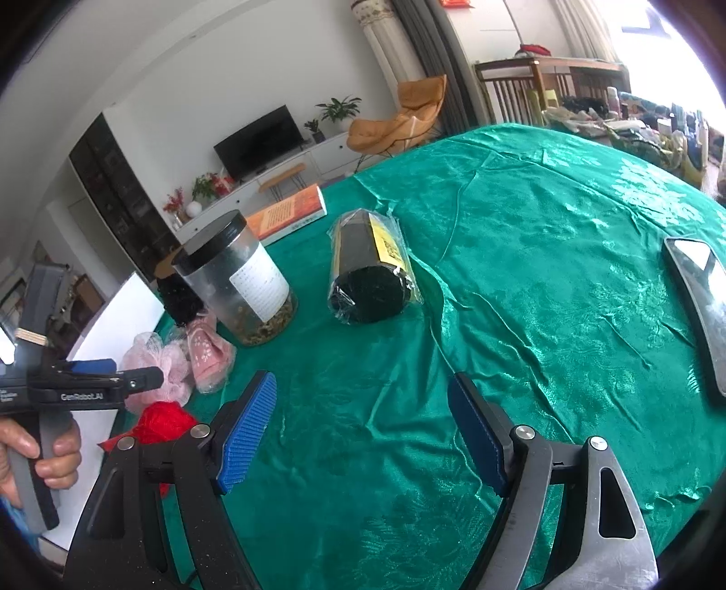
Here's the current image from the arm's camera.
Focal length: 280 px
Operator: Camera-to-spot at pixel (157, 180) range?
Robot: 239 cm
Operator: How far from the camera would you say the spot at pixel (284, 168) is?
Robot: 255 cm
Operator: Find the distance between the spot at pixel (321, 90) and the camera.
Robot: 226 cm
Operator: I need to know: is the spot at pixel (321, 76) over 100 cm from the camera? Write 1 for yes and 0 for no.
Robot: 1
